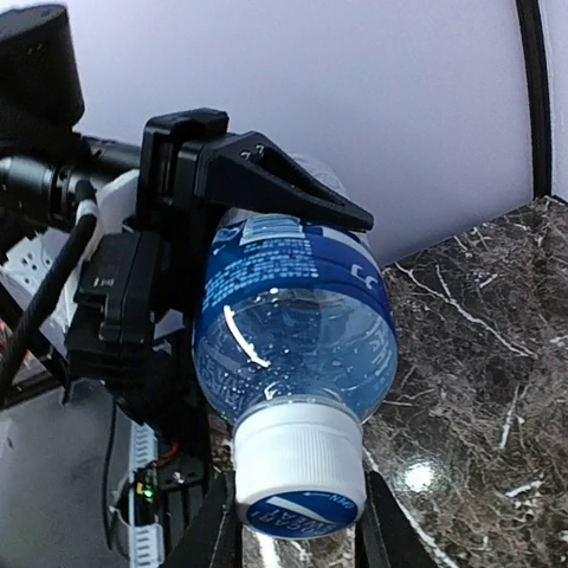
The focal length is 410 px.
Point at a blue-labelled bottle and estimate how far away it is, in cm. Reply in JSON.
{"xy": [295, 346], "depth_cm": 10.6}
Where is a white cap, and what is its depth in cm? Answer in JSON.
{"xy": [298, 450], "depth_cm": 8.4}
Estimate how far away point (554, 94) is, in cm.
57.0
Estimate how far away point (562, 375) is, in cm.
40.6
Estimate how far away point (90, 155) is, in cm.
17.6
